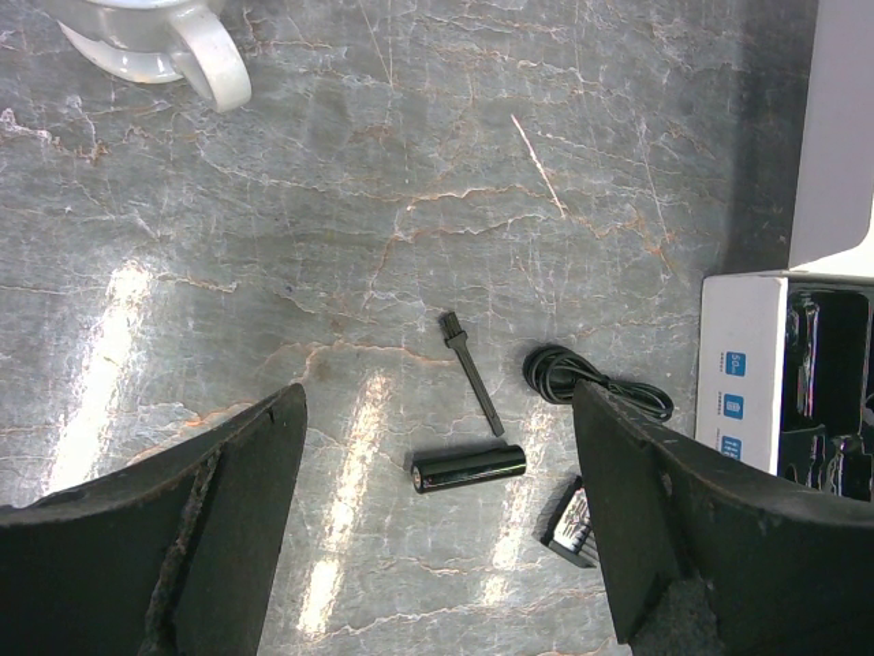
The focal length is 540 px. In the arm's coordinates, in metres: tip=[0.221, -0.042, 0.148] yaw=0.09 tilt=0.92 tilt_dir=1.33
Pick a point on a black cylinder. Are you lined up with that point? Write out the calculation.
Black cylinder: pixel (505, 461)
Where the gripper would land if lowered vertically: (333, 359)
Error right in the picture ≈ 0.097 m
Error up in the picture ≈ -0.061 m
Picture right, in the arm's axes = (cos(yaw), sin(yaw)) = (cos(0.09), sin(0.09)) = (0.996, 0.090)
Picture up, in the arm's axes = (-sin(yaw), cos(yaw)) = (-0.090, 0.996)
Move = error right × picture right + error up × picture up = 0.097 × (0.996, 0.090) + (-0.061) × (-0.090, 0.996) = (0.102, -0.052) m
New position = tip + move = (0.221, -0.042) + (0.102, -0.052) = (0.323, -0.094) m
Length of the move = √(0.102² + (-0.052)²) = 0.114 m
Lined up (within 0.02 m)? 0.114 ≥ 0.02, so no
